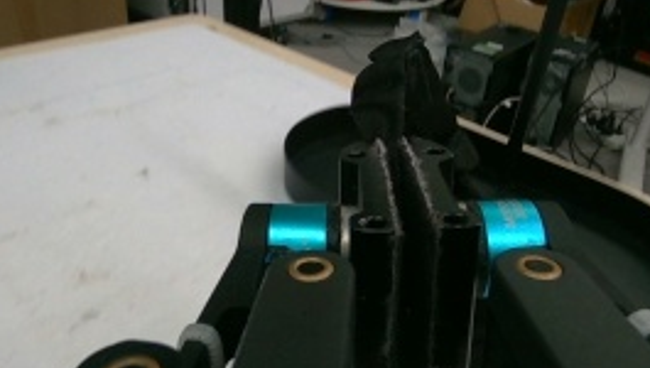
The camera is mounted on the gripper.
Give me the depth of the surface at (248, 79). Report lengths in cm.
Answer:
57.3 cm.
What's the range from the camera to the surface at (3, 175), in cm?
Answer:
39.7 cm.
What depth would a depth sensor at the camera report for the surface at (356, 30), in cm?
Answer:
292.7 cm.
